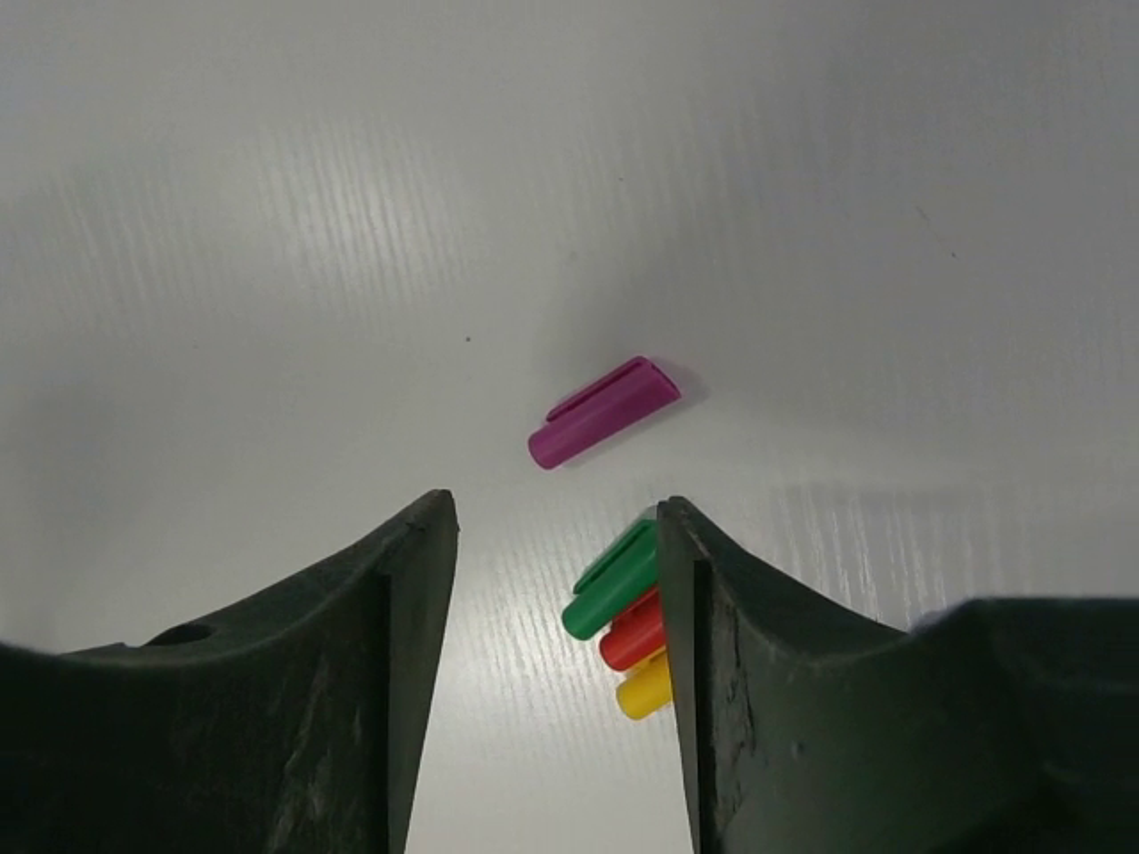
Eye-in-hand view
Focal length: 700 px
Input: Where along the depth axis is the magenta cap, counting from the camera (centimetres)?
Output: 17.7 centimeters.
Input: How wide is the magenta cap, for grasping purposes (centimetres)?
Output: 1.4 centimeters.
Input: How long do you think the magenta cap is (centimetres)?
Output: 4.1 centimeters.
